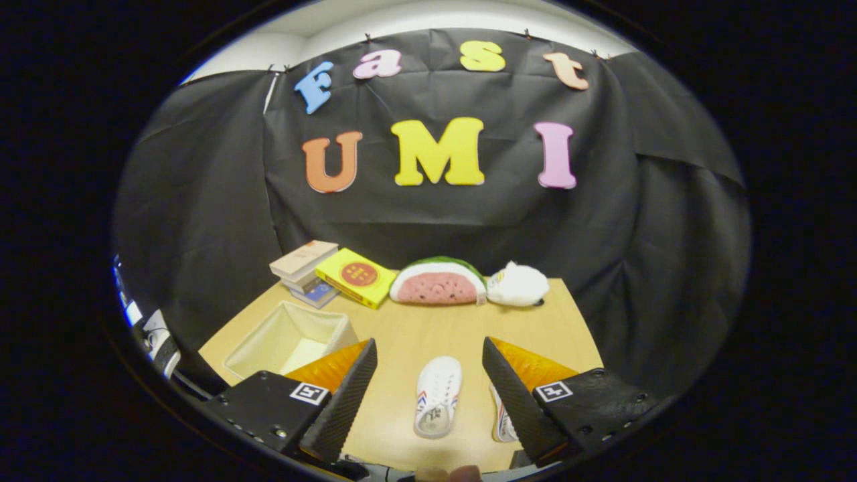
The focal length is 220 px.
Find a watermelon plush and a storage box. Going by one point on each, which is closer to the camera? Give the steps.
Watermelon plush: pixel (438, 280), depth ≈ 63.6 cm
Storage box: pixel (298, 333), depth ≈ 43.7 cm
Compare the depths: 43.7 < 63.6
Answer: storage box
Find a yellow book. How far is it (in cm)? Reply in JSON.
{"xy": [358, 276], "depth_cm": 68.3}
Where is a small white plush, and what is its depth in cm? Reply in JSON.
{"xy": [519, 286], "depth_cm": 59.0}
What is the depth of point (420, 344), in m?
0.484
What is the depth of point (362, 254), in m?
0.973
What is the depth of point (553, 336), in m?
0.463
